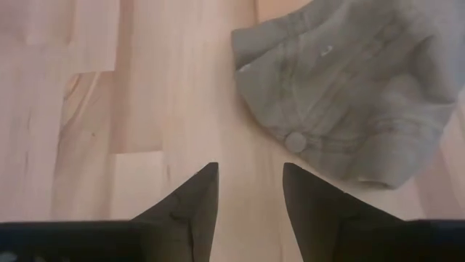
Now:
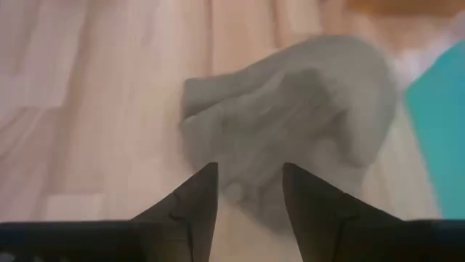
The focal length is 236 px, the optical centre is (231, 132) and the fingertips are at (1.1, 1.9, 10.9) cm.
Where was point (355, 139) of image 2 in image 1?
[441, 70]
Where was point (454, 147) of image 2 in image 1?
out of view
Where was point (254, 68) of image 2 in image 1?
[308, 7]
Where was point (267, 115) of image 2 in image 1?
[329, 55]
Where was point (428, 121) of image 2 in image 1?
out of view
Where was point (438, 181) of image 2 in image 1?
out of view
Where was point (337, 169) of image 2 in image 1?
[417, 107]
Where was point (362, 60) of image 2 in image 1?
out of view
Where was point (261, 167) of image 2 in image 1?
[323, 114]
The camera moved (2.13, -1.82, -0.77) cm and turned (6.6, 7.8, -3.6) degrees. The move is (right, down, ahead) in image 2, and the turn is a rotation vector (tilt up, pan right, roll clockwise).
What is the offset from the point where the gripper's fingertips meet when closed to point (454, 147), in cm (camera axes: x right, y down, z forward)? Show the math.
Match in image 1: out of view, so can't triangulate
Estimated depth ≈ 20.2 cm
Right of the camera ≈ 19.3 cm
Down from the camera ≈ 1.3 cm
From the fingertips = (right, down, depth) - fingertips = (19.3, 1.3, 20.2) - (1.1, 1.9, 10.9) = (18.2, -0.6, 9.3) cm
If I closed now, would that point be between the fingertips? no
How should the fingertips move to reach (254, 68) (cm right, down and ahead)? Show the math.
Match in image 1: (308, 7)
Lens distortion: small
Without the rotation = (308, 7) rotated by (-6.6, -7.8, 3.6) degrees = (277, 47)
Shift in x = 277 - 254 = 23 px
Pixels from centre = 277 - 231 = 46 px
Depth = (focal length * move right - pixels from centre * move ahead) / shift = (236 * 2.13 - 46 * (-0.77)) / 23 = (502.68 - (-35.42)) / 23 = 538.1 / 23 = 23.4 cm
Right of the camera = (x - centre x) * depth / focal length = (254 - 231) * 23.4 / 236 = 2.3 cm
Down from the camera = (y - centre y) * depth / focal length = (68 - 132) * 23.4 / 236 = -6.3 cm
From the fingertips = (right, down, depth) - fingertips = (2.3, -6.3, 23.4) - (1.1, 1.9, 10.9) = (1.2, -8.2, 12.5) cm
If I closed now, would that point be between the fingertips? no
